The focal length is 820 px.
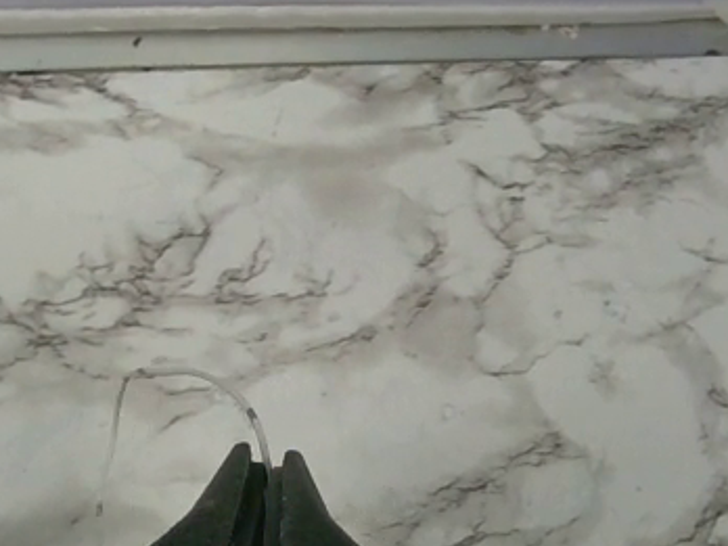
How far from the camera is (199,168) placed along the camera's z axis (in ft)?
1.178

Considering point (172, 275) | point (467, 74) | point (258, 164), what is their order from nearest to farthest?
point (172, 275), point (258, 164), point (467, 74)

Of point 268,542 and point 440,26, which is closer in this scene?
point 268,542

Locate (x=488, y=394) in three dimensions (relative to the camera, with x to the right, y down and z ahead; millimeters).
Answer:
(54, 54, 362)

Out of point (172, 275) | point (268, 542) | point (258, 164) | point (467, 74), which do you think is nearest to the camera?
point (268, 542)

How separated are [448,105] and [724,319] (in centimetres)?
16.9

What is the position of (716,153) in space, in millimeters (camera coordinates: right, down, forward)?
(180, -60, 441)

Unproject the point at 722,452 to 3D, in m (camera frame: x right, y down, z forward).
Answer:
(0.167, 0.084, 0.385)

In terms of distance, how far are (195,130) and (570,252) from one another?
0.182m

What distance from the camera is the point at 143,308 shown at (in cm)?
33.2

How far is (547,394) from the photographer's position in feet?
1.212

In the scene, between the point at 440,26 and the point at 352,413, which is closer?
the point at 352,413

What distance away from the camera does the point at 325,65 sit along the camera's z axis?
15.59 inches

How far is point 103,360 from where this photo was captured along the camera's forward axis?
32.0 centimetres

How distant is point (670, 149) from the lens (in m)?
0.434

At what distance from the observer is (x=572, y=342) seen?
1.252ft

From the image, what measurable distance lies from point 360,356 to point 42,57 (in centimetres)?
19.0

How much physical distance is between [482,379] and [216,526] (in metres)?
0.272

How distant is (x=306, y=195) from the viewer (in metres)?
0.369

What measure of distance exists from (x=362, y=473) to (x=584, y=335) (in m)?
0.125

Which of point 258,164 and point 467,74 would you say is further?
point 467,74

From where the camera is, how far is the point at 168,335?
33.1 cm

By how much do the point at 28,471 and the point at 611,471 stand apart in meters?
0.248
